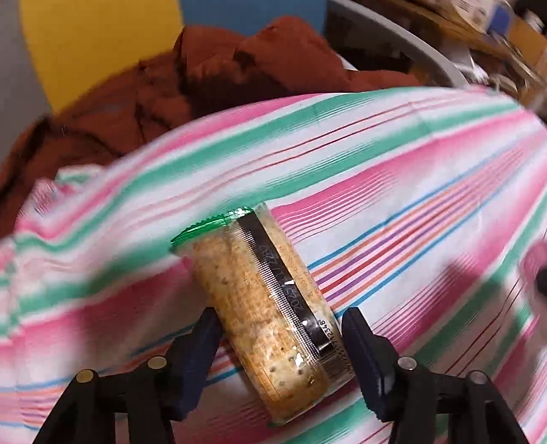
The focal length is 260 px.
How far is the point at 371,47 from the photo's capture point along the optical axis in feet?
1.592

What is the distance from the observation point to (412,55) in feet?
1.178

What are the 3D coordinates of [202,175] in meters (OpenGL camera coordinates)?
(-0.045, 0.030, -0.160)

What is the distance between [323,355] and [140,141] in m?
0.420

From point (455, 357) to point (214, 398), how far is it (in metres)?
0.138

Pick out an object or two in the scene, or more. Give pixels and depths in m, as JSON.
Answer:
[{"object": "cracker pack", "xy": [261, 307], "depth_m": 0.104}, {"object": "striped tablecloth", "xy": [413, 184], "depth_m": 0.162}]

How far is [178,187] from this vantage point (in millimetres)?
157

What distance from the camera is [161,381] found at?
0.067 metres

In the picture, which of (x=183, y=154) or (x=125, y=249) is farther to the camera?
(x=183, y=154)

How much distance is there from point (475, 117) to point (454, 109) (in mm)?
36

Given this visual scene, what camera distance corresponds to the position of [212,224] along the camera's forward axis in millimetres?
122

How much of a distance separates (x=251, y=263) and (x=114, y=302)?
0.086m

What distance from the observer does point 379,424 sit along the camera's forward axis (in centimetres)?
9.6

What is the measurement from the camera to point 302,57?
188 millimetres

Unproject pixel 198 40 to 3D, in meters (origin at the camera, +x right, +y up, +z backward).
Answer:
(-0.129, 0.315, -0.351)

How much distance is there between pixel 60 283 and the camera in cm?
11.9

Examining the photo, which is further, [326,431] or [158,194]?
[158,194]

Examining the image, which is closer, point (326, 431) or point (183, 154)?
point (326, 431)
